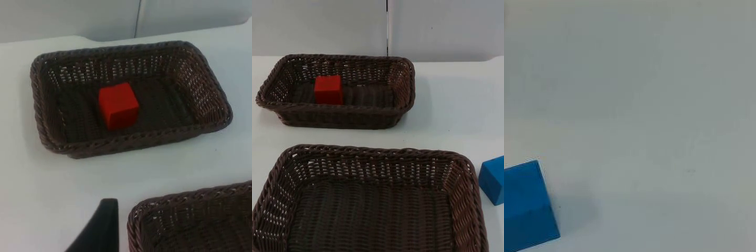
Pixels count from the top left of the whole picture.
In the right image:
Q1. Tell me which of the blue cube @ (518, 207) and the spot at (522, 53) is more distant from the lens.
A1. The spot at (522, 53).

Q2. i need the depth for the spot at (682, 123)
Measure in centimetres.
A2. Approximately 52.9 cm.

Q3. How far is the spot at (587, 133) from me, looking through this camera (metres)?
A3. Approximately 0.528 m.

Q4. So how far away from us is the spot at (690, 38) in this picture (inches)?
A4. Approximately 24.4 in.

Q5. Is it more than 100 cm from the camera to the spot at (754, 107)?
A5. No.

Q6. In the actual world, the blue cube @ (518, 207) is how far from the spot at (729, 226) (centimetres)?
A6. Approximately 17.2 cm.

